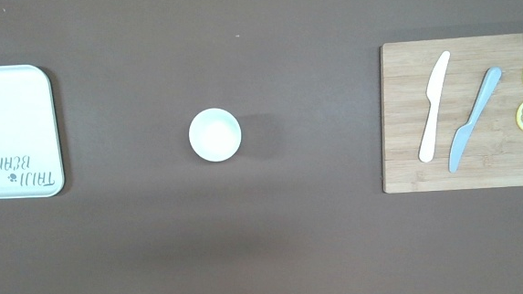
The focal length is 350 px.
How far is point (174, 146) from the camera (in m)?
0.605
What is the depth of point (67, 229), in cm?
63.9
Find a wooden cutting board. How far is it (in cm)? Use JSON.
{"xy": [503, 156], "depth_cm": 58.3}
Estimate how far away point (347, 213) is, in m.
0.613
